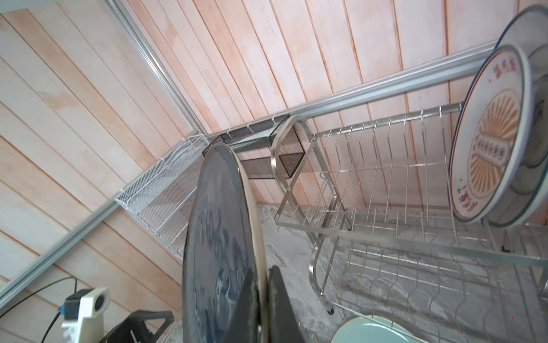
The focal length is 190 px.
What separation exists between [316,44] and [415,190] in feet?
1.488

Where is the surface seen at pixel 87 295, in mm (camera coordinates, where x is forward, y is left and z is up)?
(286, 263, -177)

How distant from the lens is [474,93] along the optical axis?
0.257 meters

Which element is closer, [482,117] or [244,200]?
[244,200]

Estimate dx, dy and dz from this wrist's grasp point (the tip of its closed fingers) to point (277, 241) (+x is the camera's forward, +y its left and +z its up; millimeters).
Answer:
(638, -55, -209)

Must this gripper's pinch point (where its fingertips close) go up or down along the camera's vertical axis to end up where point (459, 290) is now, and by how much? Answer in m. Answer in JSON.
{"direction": "down", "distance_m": 0.182}

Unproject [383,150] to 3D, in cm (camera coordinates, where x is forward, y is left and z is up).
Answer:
(52.1, -32.8, 4.8)

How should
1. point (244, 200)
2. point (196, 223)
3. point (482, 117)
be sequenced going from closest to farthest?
point (244, 200) < point (196, 223) < point (482, 117)

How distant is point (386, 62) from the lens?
40.7cm

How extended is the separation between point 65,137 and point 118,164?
0.144 m

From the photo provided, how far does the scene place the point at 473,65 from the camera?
31.8 centimetres

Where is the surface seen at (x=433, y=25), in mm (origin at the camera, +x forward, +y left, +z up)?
(341, -304, 238)

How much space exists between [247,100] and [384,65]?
39.1 cm

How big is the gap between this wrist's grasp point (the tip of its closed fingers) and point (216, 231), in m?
0.062

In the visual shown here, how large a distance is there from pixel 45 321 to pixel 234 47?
87.8 cm

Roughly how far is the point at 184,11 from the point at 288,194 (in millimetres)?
591

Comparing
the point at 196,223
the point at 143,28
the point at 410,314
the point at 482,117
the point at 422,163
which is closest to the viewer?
the point at 196,223

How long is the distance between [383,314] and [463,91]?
45.7 centimetres

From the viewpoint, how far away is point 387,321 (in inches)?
15.81

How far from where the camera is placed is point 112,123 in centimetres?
64.1

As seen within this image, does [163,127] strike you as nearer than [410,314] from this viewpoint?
No

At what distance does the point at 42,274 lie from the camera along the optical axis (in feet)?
1.703

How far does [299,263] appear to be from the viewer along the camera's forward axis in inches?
24.47

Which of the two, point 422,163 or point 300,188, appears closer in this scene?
point 422,163

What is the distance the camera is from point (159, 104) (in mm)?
744

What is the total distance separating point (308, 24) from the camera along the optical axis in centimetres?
43.5

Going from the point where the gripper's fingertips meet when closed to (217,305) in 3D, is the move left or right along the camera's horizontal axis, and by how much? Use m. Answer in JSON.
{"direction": "left", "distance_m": 0.032}
